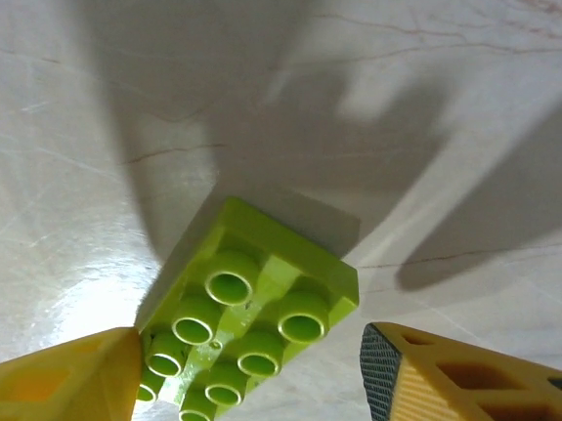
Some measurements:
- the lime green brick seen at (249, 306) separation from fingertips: 16 millimeters
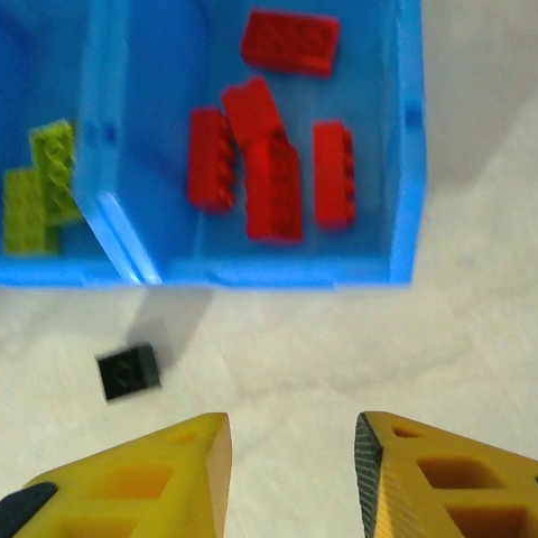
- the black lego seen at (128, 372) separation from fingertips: 224 millimeters
